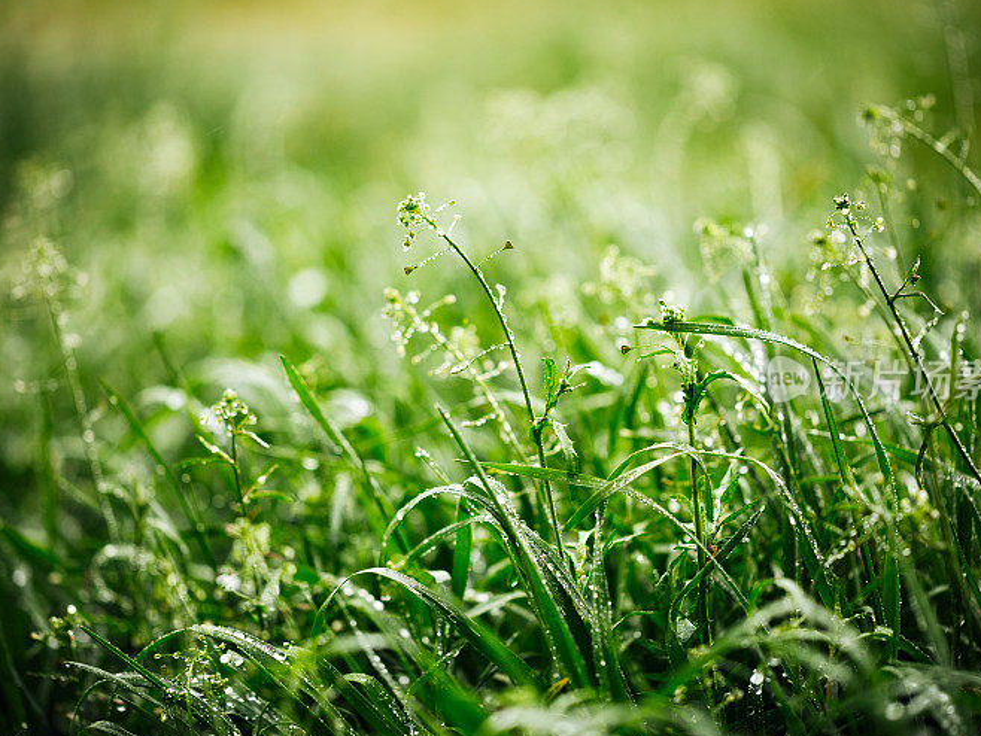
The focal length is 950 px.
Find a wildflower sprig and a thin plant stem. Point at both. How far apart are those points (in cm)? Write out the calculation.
Wildflower sprig: at (413, 225), depth ≈ 38.9 cm
Thin plant stem: at (521, 377), depth ≈ 39.4 cm
Gap in the image plane ≈ 7.6 cm
Depth gap = 39.4 - 38.9 = 0.5 cm
Total distance = √(gap in the image plane² + depth gap²) = √(7.6² + 0.5²) = 7.6 cm
